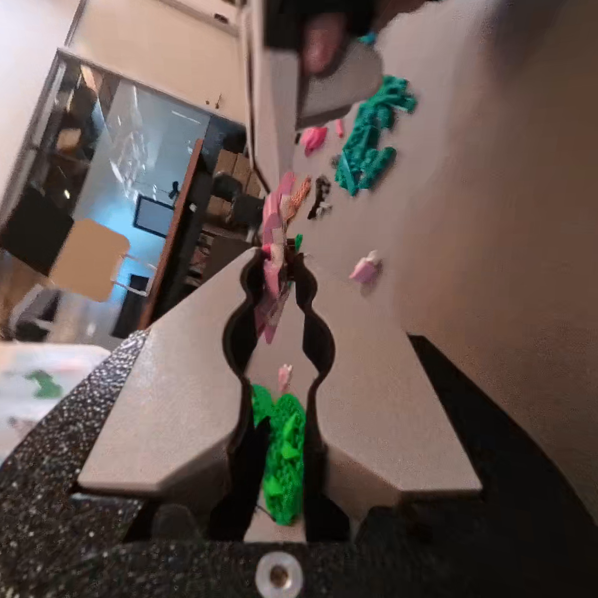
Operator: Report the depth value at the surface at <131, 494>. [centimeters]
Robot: It's 6.1 cm away.
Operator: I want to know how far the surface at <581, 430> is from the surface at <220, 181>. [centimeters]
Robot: Straight line: 63.9 cm.
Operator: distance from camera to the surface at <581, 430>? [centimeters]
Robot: It's about 10.2 cm away.
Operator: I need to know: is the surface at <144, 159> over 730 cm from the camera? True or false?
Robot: false
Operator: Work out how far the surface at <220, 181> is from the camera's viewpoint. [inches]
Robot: I'd say 26.2 in.
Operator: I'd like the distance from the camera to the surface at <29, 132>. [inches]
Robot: I'd say 139.5 in.
